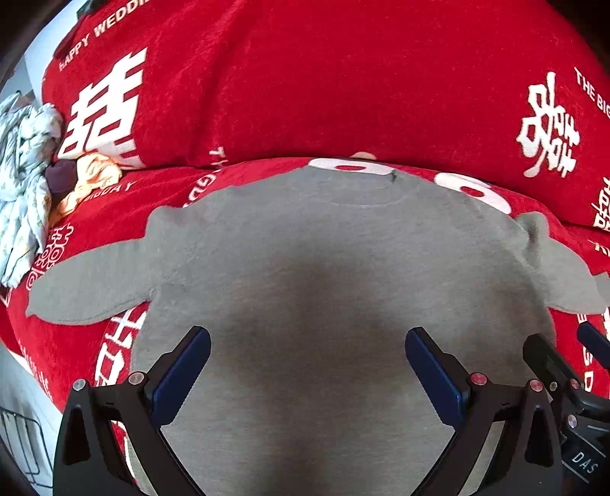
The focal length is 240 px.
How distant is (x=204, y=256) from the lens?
0.227 metres

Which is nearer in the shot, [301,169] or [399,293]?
[399,293]

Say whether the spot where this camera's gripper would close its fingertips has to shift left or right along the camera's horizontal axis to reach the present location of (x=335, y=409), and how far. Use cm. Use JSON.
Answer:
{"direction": "right", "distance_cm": 2.0}

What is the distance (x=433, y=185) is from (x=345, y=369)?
10.21 inches

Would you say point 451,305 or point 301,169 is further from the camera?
point 301,169

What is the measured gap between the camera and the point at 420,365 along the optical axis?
89 millimetres

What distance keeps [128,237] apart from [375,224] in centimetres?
35.5

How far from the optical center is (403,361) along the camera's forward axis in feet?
0.510

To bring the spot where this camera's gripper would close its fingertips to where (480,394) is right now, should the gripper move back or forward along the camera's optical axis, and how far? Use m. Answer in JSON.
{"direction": "back", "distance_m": 0.078}

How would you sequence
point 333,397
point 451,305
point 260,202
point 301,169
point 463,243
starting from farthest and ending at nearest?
point 301,169 > point 260,202 > point 463,243 > point 451,305 > point 333,397

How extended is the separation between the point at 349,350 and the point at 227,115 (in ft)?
1.196

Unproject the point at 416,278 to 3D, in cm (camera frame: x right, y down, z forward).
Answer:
(9.9, 1.6, 19.9)

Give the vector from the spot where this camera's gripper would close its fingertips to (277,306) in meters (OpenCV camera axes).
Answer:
(-0.024, 0.003, 0.061)

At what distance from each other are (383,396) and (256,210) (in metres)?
0.230

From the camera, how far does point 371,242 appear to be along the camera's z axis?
22.9 centimetres

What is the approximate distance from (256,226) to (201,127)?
0.238m

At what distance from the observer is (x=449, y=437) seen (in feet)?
0.379

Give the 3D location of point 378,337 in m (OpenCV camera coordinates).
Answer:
(0.055, 0.059, 0.169)

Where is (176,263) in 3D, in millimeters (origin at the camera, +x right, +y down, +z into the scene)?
(-138, 3, 223)

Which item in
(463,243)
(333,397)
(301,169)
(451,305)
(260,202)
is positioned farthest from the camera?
(301,169)

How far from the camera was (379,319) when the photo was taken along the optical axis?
0.178 metres

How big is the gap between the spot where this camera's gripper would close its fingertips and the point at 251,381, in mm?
73

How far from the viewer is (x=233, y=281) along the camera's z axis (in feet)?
0.682

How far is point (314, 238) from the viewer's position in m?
0.236

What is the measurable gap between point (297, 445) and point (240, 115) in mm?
405

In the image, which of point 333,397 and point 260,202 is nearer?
point 333,397

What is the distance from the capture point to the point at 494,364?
13.9cm
